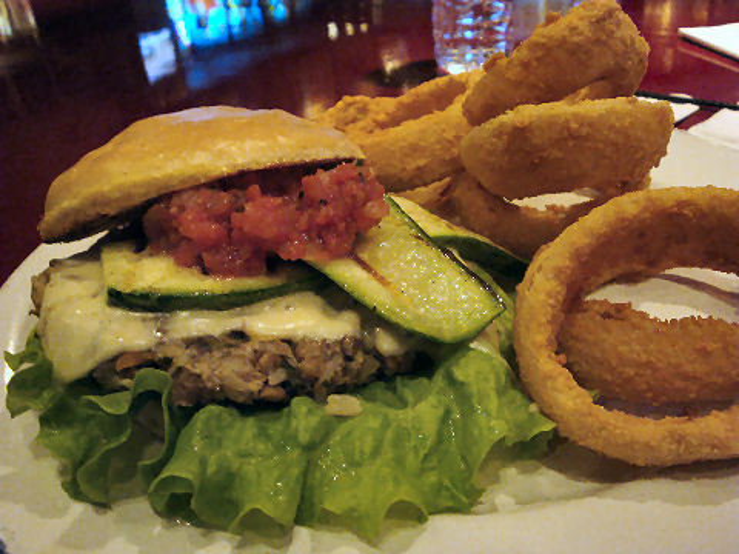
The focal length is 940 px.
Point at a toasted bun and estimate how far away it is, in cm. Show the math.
Location: (180, 162)
Edge pixels: (48, 199), (337, 131)
Apparent span = sqrt((337 - 48)**2 + (199 - 131)**2) = 297 px
Actual span ~ 9.1 cm
Distance from the camera = focal length * actual span / apparent span = 940 * 9.1 / 297 = 28.8 cm
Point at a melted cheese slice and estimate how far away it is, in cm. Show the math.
Location: (128, 331)
Edge pixels: (39, 322), (390, 331)
Apparent span = sqrt((390 - 39)**2 + (331 - 322)**2) = 351 px
Actual span ~ 10.4 cm
Distance from the camera = focal length * actual span / apparent span = 940 * 10.4 / 351 = 27.9 cm
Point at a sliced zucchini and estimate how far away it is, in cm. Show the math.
Location: (190, 282)
Edge pixels: (103, 277), (319, 285)
Apparent span = sqrt((319 - 103)**2 + (285 - 277)**2) = 216 px
Actual span ~ 6.4 cm
Distance from the camera = focal length * actual span / apparent span = 940 * 6.4 / 216 = 27.9 cm
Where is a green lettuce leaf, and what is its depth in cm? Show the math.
Location: (350, 450)
Edge pixels: (150, 493), (538, 413)
Apparent span = sqrt((538 - 150)**2 + (493 - 413)**2) = 396 px
Actual span ~ 11.5 cm
Distance from the camera = focal length * actual span / apparent span = 940 * 11.5 / 396 = 27.3 cm
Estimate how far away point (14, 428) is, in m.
0.292
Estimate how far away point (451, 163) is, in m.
0.375
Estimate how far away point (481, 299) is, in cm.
29.0
